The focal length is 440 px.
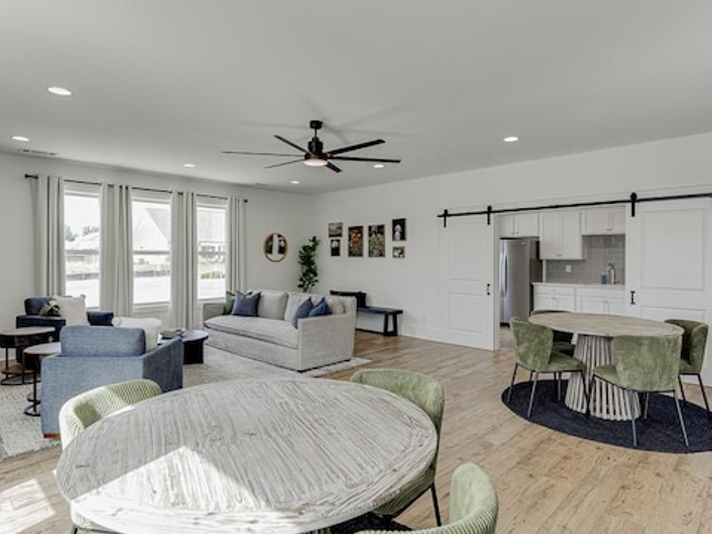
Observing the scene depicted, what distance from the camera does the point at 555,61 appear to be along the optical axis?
293cm

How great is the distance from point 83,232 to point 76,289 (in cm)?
82

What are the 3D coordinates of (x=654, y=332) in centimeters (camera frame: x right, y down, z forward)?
(240, 52, 362)

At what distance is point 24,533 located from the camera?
2.17m

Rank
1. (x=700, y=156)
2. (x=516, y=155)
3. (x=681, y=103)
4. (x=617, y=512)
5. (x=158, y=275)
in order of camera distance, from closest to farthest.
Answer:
(x=617, y=512), (x=681, y=103), (x=700, y=156), (x=516, y=155), (x=158, y=275)

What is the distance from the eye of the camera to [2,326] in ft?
18.4

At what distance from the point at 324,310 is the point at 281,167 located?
2209 mm

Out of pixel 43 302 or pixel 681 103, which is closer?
pixel 681 103

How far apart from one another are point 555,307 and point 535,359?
3.93 meters

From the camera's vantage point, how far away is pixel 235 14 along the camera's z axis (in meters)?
2.32

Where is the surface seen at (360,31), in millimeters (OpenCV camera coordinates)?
(23, -1370, 2517)

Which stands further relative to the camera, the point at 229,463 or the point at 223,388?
the point at 223,388

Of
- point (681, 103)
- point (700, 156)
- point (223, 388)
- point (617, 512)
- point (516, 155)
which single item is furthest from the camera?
point (516, 155)

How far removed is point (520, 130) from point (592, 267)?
396 cm

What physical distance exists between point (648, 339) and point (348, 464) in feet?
9.66

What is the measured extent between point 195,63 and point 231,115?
3.53 ft

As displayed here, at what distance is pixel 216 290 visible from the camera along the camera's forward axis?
785 centimetres

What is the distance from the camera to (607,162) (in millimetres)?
5354

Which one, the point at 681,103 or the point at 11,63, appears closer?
the point at 11,63

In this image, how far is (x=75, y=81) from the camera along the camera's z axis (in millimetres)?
3177

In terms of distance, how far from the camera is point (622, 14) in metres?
2.36

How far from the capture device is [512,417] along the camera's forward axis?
3.87 m

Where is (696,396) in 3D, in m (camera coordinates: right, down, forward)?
(3.37, 1.28, 4.49)
